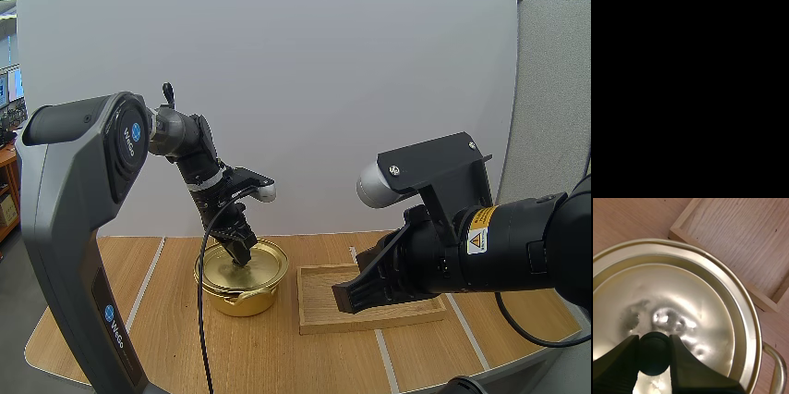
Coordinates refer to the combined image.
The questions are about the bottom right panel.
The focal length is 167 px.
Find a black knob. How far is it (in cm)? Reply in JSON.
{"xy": [654, 353], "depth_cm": 11.2}
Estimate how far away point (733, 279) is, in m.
0.13
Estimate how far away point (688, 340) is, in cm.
14.2
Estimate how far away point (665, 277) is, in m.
0.14
